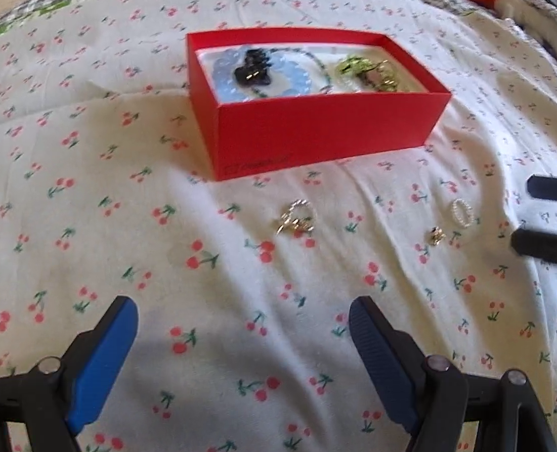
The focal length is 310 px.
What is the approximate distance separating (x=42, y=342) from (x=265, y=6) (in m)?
0.393

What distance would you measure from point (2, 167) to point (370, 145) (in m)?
0.268

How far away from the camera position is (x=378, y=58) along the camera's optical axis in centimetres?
23.4

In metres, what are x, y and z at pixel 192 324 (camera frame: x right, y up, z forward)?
(-0.038, -0.045, 0.133)

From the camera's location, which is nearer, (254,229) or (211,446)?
(211,446)

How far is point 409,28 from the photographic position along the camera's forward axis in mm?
377

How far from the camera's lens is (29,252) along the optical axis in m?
0.133

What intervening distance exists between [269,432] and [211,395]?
0.031 m

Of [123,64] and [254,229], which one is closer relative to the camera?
[254,229]

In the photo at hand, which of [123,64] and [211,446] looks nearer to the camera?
[211,446]

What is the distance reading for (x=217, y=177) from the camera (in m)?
0.182

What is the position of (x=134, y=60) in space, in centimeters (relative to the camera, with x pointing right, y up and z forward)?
(-11.9, 14.2, 21.7)

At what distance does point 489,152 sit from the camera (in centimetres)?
22.9

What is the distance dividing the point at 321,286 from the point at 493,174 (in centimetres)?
18.8

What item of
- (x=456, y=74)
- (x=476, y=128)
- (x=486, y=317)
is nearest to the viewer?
(x=486, y=317)

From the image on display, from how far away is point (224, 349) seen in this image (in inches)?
5.16

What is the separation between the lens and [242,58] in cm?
19.1

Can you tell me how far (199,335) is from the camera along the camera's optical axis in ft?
0.432

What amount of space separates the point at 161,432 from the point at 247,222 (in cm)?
11.7

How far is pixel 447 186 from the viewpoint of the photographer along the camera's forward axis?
21.1 cm

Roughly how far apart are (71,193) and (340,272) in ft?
0.531

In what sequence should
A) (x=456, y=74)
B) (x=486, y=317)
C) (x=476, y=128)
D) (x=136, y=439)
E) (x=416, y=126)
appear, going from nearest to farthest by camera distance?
(x=136, y=439)
(x=486, y=317)
(x=416, y=126)
(x=476, y=128)
(x=456, y=74)

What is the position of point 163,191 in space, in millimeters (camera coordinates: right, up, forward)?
(-63, 19, 163)
